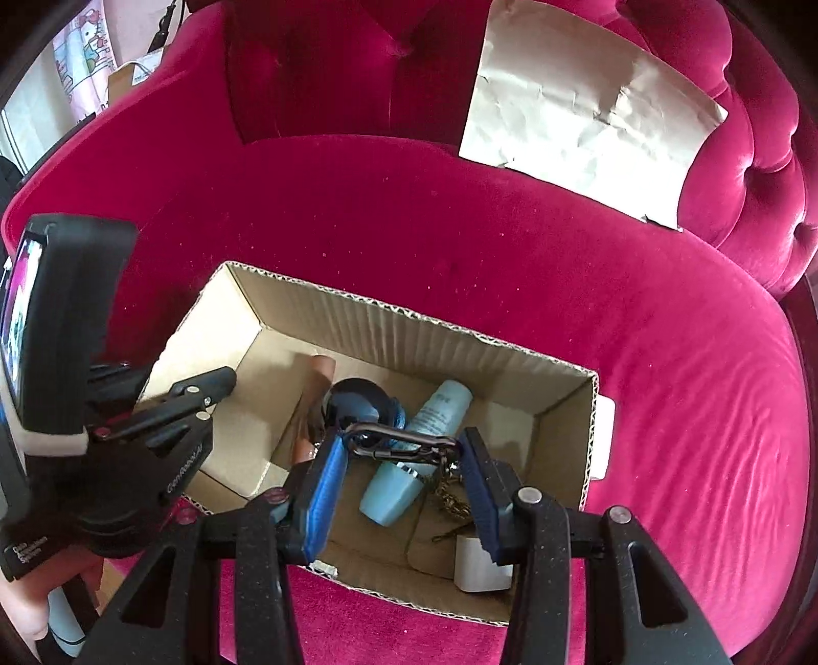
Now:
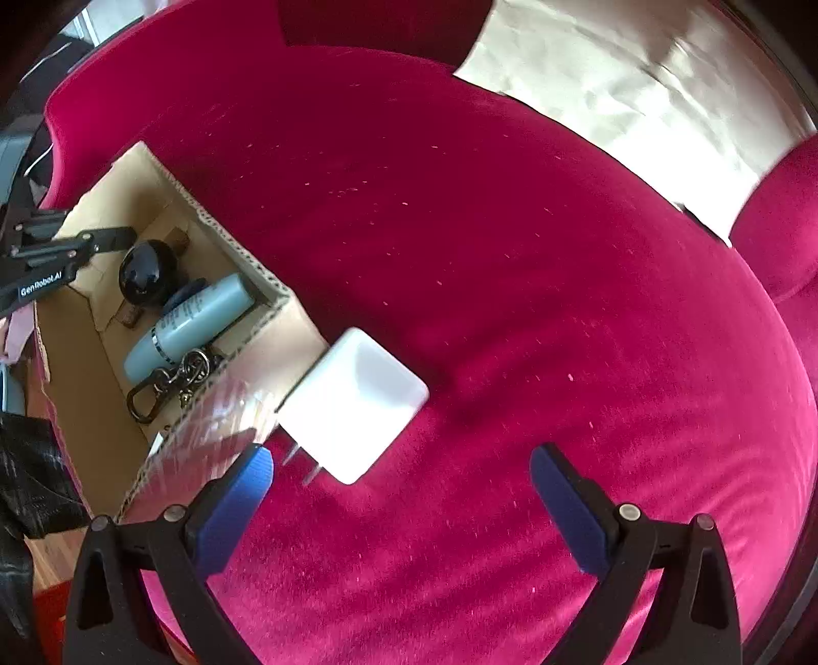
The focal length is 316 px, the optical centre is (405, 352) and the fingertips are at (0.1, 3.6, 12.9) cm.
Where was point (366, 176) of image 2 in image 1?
[474, 273]
